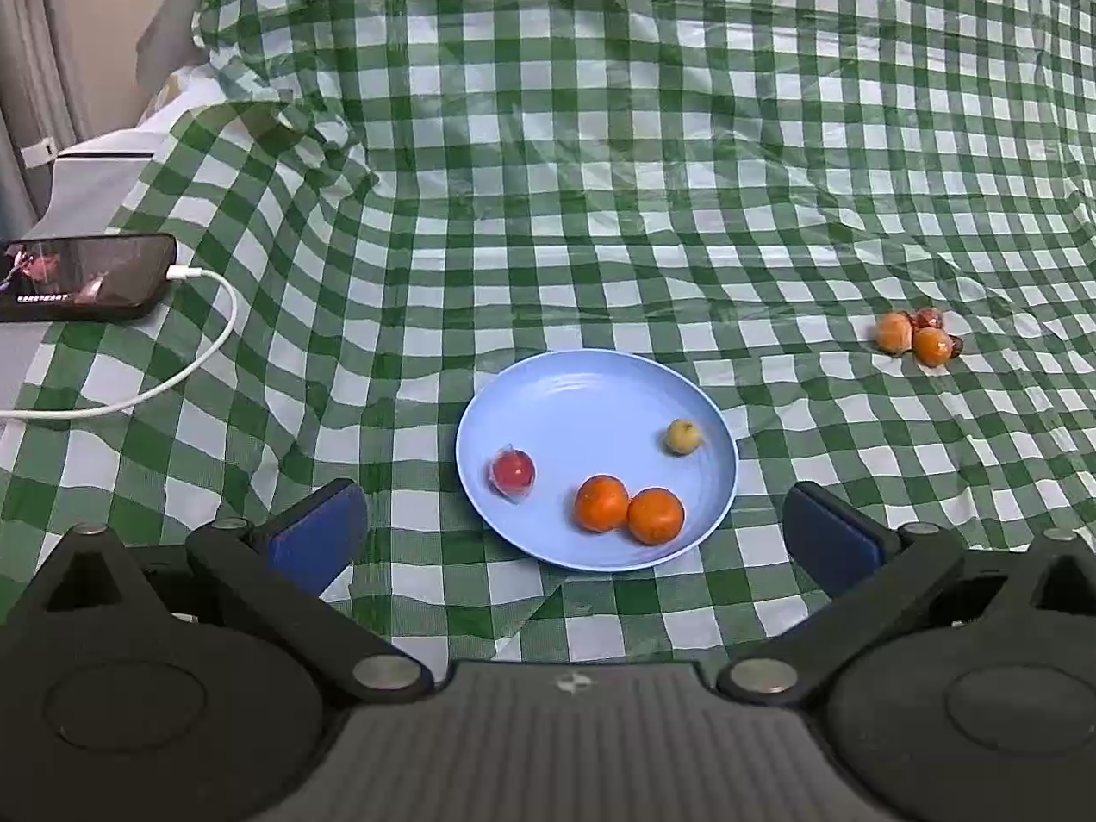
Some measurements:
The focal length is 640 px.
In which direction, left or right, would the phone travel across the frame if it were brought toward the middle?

right

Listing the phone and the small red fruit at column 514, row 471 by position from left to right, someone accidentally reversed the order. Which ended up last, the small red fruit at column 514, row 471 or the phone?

the phone

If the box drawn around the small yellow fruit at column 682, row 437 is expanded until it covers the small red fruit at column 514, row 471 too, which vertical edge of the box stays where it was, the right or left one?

right

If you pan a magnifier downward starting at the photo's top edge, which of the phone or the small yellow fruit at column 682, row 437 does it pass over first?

the phone

